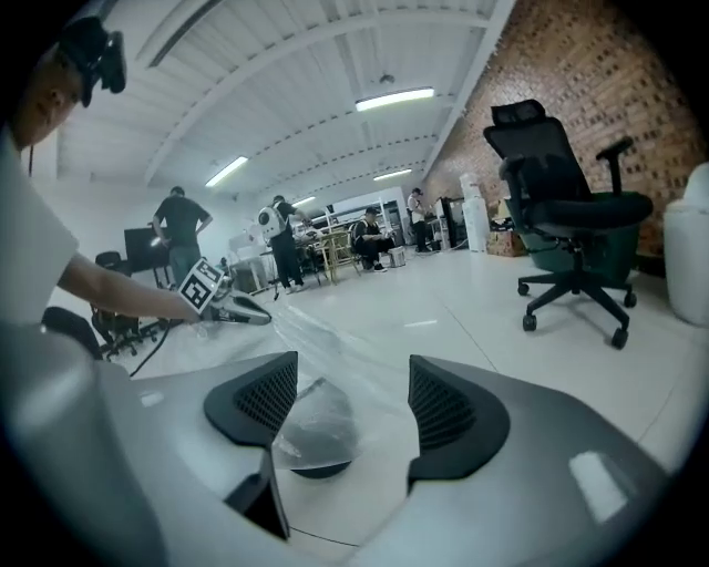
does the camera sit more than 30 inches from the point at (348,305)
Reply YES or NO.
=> YES
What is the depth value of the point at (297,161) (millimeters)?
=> 3513 millimeters
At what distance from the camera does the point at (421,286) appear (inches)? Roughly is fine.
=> 54 inches
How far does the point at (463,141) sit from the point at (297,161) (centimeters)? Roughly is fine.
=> 364 centimeters
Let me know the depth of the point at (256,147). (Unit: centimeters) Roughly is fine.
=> 253 centimeters
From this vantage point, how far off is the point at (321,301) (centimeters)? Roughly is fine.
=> 160 centimeters
